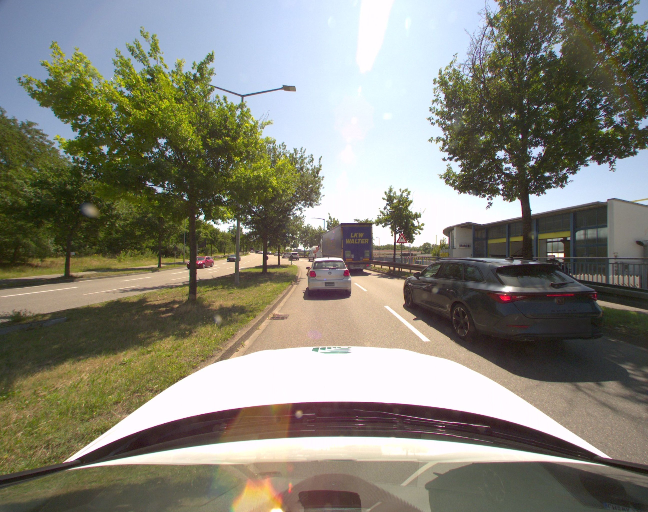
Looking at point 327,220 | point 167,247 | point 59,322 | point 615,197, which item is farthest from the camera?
point 167,247

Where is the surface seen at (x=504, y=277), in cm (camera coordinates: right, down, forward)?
(272, 34, 374)

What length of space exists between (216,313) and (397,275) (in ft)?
40.3

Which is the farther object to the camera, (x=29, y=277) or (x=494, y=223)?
(x=494, y=223)

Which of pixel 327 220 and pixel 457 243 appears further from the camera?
pixel 327 220

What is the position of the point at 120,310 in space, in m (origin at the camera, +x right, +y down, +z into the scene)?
(-5.56, 1.47, 6.48)

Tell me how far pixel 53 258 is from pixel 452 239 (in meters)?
48.4

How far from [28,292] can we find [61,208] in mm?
7012

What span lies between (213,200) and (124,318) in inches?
135

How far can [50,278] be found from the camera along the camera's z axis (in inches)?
702

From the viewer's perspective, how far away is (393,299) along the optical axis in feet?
27.1

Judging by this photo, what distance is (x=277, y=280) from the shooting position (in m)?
13.0

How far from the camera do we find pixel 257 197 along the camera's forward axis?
7.61m

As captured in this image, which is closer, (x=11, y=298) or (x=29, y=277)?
(x=11, y=298)

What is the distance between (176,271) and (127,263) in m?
10.0

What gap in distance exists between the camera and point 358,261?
19341 mm

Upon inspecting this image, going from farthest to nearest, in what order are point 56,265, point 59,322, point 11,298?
point 56,265, point 11,298, point 59,322

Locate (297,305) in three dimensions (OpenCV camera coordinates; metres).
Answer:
(-0.96, 1.56, 7.56)

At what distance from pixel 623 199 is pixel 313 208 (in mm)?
22045

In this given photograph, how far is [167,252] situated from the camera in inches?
1877

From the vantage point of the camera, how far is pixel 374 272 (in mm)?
19981

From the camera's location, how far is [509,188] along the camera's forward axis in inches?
313

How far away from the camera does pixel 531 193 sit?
291 inches
